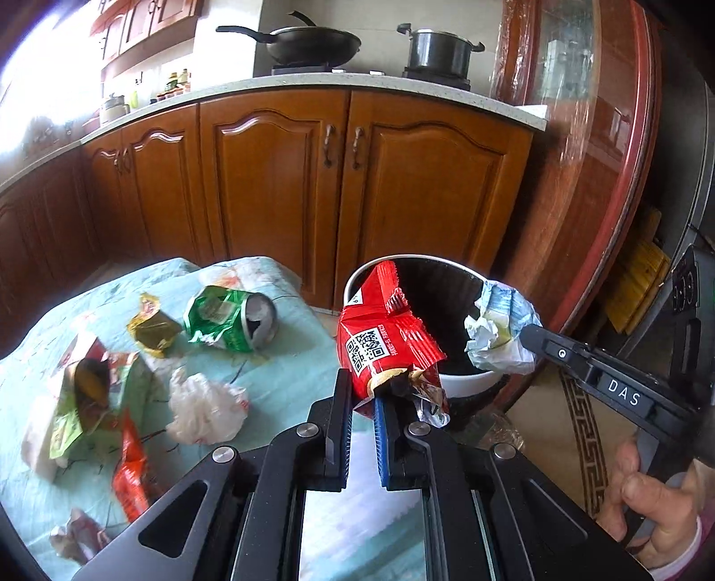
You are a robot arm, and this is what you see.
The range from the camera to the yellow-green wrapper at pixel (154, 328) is 22.3 centimetres.
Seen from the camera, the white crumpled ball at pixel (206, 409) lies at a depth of 16.3 centimetres.
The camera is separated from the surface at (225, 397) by 17.2 centimetres.
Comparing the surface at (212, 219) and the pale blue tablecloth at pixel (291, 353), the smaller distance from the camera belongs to the pale blue tablecloth at pixel (291, 353).
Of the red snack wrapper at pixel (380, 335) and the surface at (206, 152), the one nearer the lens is the red snack wrapper at pixel (380, 335).
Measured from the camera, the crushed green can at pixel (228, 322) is 23.8 centimetres away.
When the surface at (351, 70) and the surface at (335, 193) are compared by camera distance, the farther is the surface at (351, 70).
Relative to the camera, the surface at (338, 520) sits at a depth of 14.7 centimetres.
